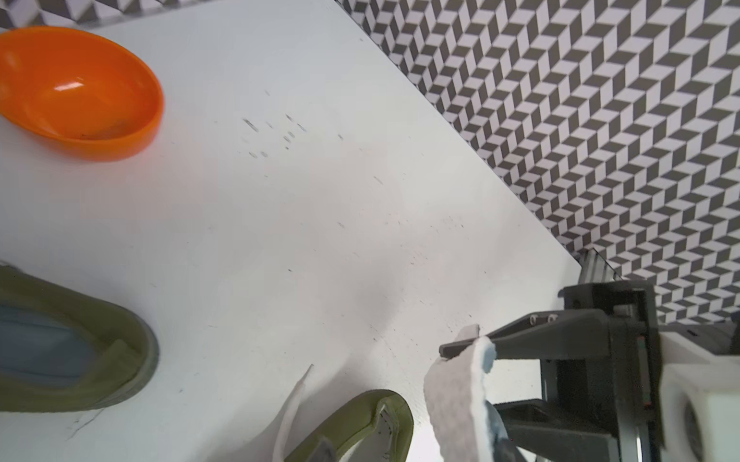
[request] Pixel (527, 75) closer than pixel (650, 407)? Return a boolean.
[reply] False
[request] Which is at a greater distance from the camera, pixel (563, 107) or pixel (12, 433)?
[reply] Pixel (563, 107)
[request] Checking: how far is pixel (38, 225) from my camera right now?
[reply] 28.7 centimeters
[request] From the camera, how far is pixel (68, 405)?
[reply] 20.3 centimeters
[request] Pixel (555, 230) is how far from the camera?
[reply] 64.6 centimeters
